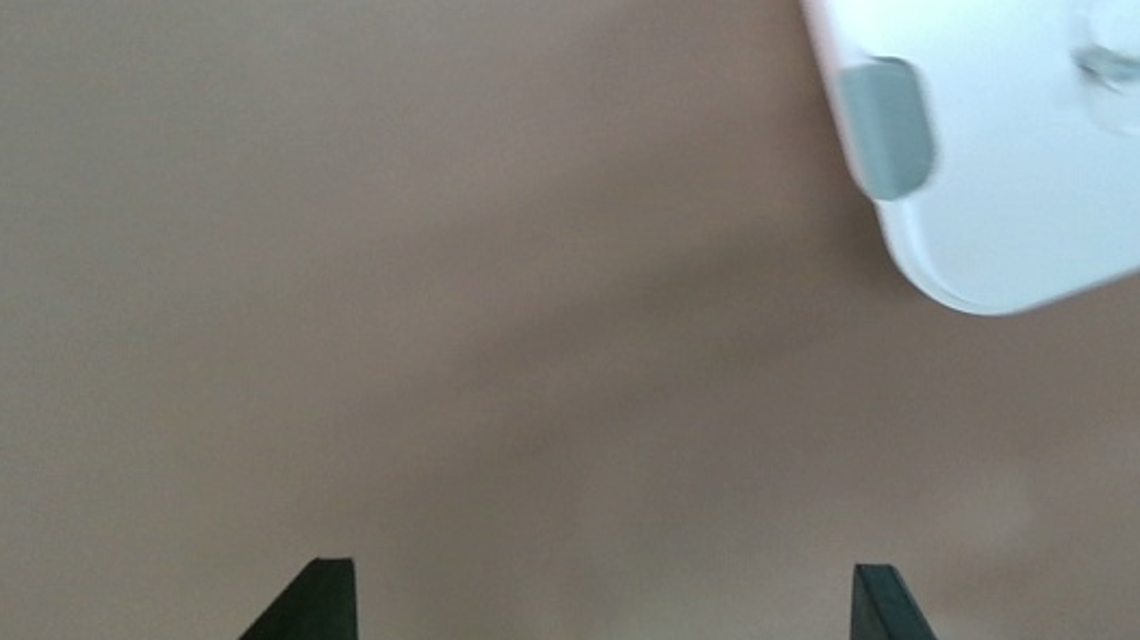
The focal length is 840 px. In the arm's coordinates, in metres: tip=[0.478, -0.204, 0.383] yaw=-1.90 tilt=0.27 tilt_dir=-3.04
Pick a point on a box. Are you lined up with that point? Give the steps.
Box: pixel (1110, 20)
Spot straight below the gripper: (570, 163)
Gap right in the picture ≈ 0.252 m
Gap up in the picture ≈ 0.088 m
Picture right, in the arm's axes = (cos(yaw), sin(yaw)) = (cos(-1.90), sin(-1.90)) = (-0.323, -0.946)
Picture up, in the arm's axes = (-sin(yaw), cos(yaw)) = (0.946, -0.323)
Move = gap right * picture right + gap up * picture up = 0.252 * (-0.323, -0.946) + 0.088 * (0.946, -0.323) = (0.002, -0.267) m
Target = tip + move = (0.478, -0.204) + (0.002, -0.267) = (0.480, -0.471) m
Distance to move = sqrt(0.002^2 + (-0.267)^2) = 0.267 m
Lined up (within 0.02 m)? 0.267 >= 0.02, so no
